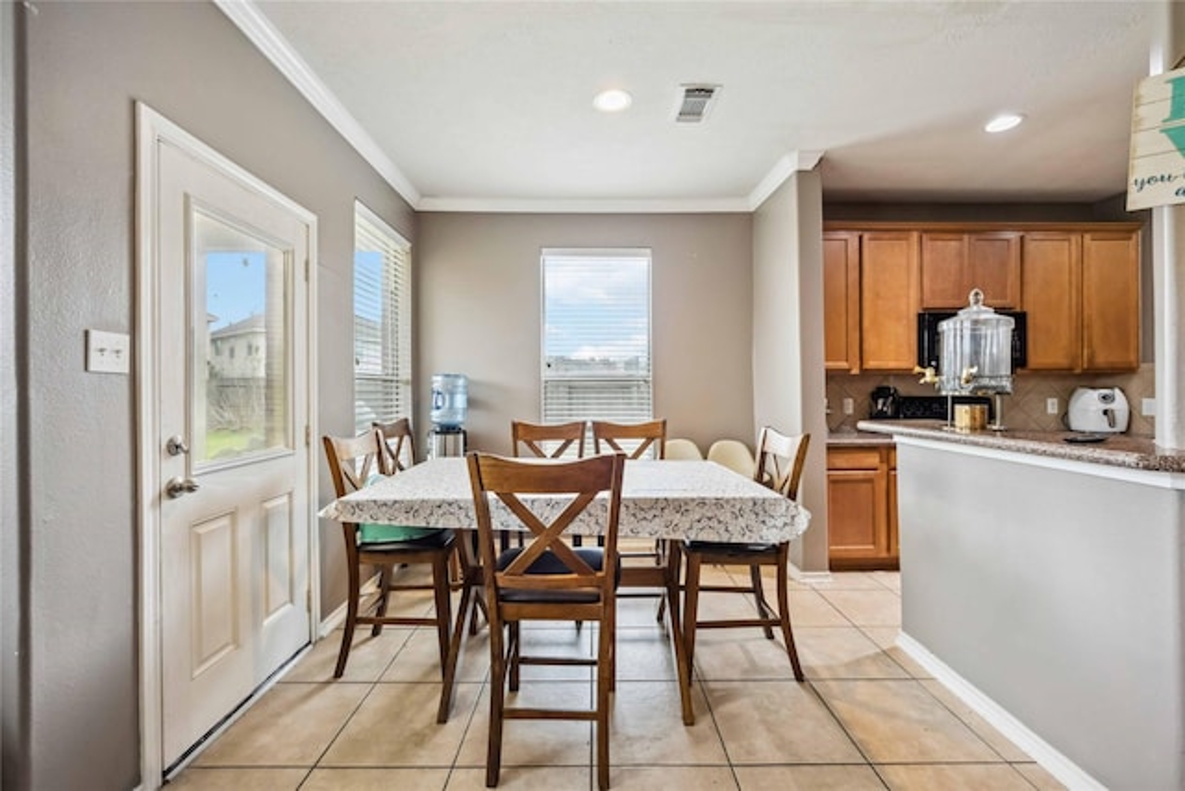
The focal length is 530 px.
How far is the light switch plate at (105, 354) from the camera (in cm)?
147.6
